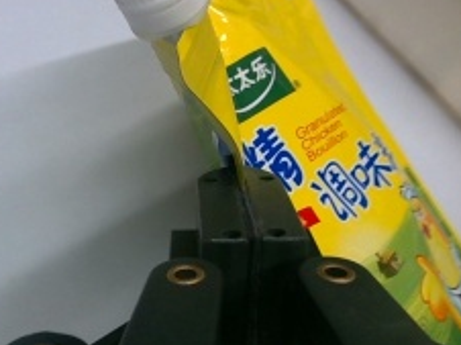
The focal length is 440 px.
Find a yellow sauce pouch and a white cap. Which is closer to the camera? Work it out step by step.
Yellow sauce pouch: pixel (264, 80), depth ≈ 13.7 cm
White cap: pixel (162, 7), depth ≈ 10.3 cm
Compare the depths: 10.3 < 13.7
Closer to the camera: white cap
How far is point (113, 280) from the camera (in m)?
0.14
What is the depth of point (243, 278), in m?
0.09
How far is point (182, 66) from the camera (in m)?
0.11
